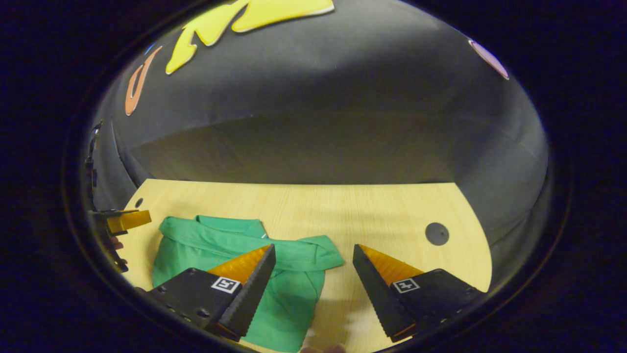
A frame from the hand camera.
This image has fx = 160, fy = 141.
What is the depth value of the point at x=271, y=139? Approx. 0.232 metres.
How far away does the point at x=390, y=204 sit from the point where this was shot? Approx. 0.274 metres.
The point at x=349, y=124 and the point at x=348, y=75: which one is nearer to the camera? The point at x=348, y=75.
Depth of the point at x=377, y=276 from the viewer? Approx. 0.082 metres.
